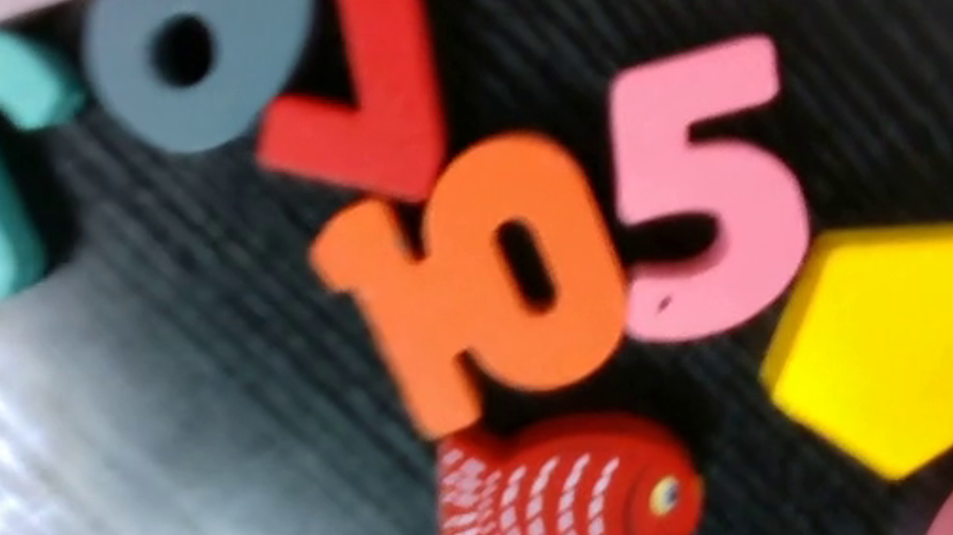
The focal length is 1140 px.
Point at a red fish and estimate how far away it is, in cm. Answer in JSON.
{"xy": [566, 496], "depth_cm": 17.1}
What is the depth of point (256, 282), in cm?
17.9
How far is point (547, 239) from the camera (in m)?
0.16
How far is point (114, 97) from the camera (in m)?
0.16
